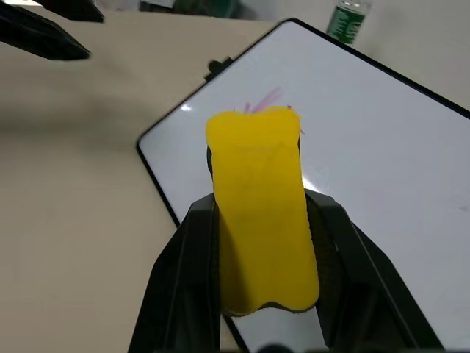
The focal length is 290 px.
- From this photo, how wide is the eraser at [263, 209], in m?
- I'd put it at 0.025 m.
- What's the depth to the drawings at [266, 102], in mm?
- Approximately 247 mm.
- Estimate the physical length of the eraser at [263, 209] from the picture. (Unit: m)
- Roughly 0.059 m at its longest.
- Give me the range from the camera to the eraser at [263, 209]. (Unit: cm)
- 8.4 cm from the camera.
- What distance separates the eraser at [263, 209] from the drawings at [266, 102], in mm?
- About 179 mm.
